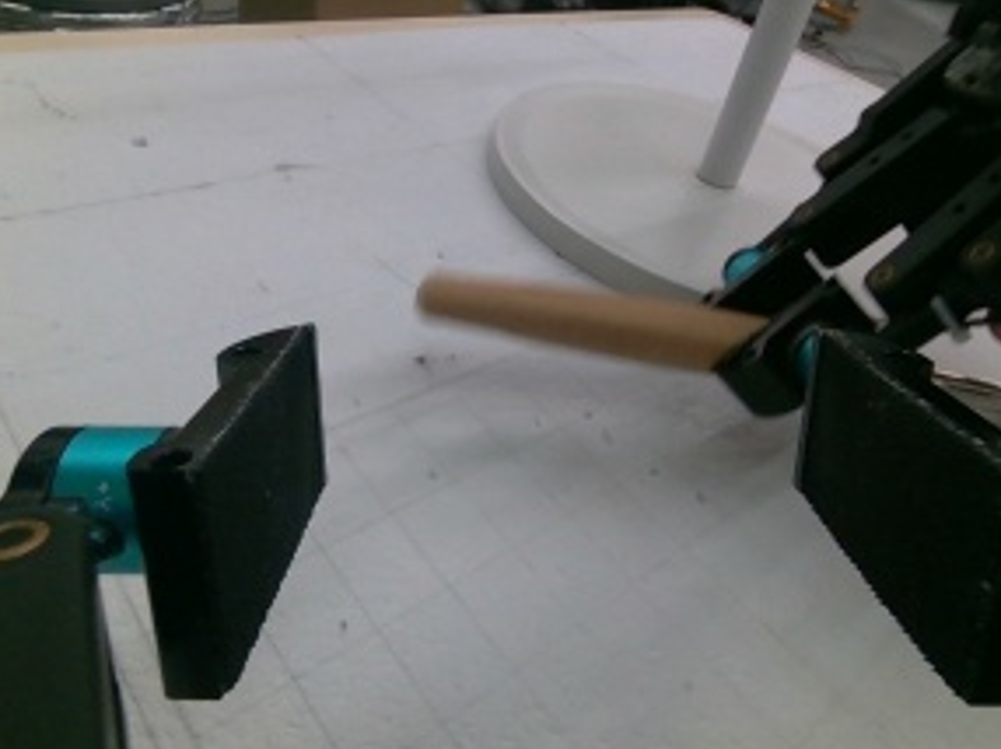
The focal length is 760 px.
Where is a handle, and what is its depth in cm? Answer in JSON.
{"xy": [572, 320], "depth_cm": 21.0}
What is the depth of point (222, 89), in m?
0.347
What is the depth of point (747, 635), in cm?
18.2
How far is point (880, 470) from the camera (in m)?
0.087
